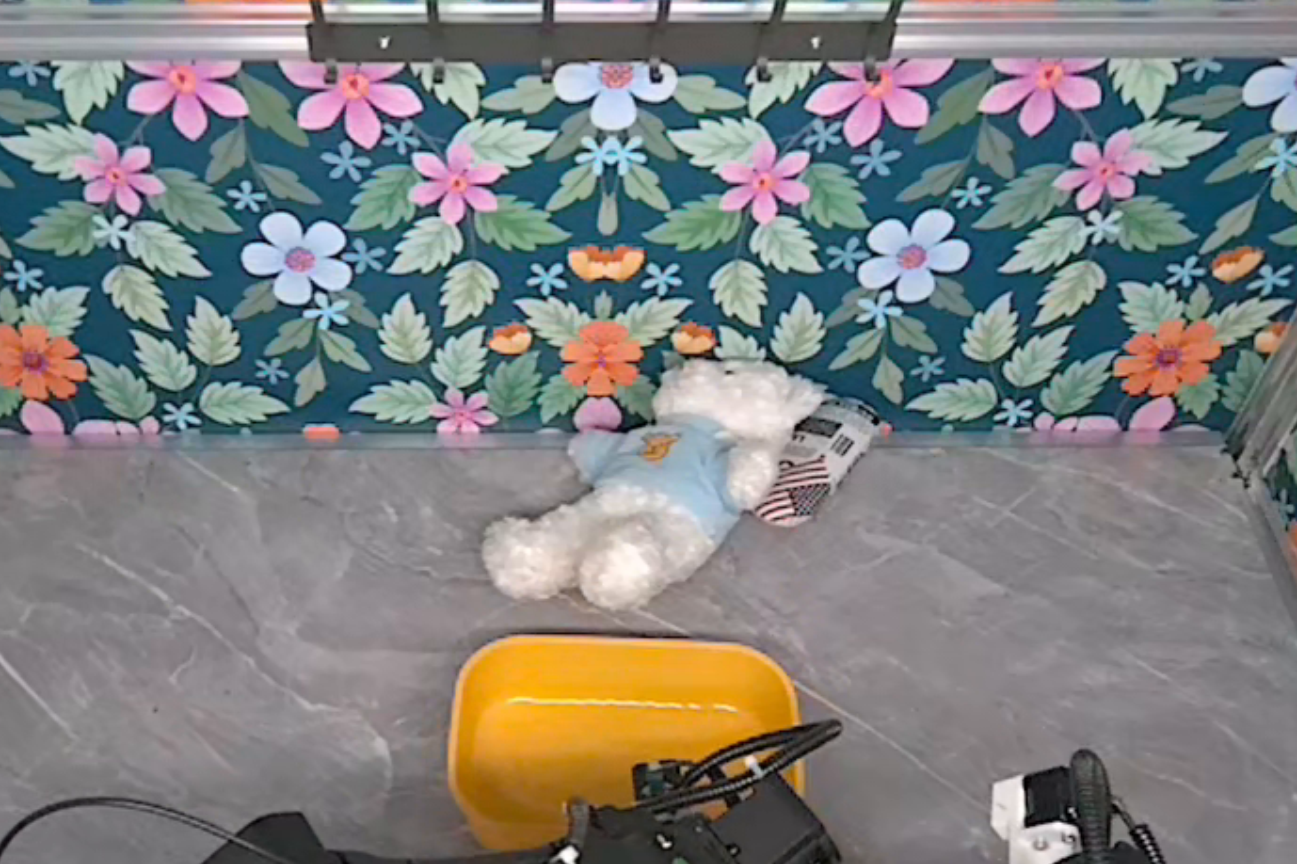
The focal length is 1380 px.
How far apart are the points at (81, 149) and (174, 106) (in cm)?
8.5
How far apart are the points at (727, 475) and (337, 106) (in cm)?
40.0
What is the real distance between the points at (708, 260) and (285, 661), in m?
0.470
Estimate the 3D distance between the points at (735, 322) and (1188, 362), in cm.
40.3
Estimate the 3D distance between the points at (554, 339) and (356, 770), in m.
0.410
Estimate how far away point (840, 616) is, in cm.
111.8
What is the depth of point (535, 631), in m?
1.070
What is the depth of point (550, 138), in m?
1.038
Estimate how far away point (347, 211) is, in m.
1.086
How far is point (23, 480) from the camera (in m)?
1.218
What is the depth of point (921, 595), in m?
1.133
